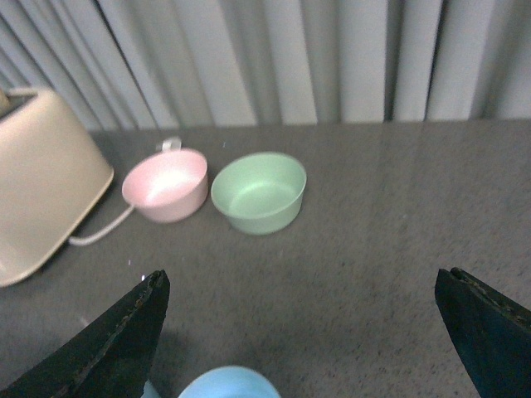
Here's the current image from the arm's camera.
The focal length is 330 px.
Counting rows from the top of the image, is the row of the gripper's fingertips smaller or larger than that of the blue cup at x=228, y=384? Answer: Smaller.
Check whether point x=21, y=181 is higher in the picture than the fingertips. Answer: Yes.
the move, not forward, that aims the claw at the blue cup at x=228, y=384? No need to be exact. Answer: Left: 33 mm, then down: 148 mm.
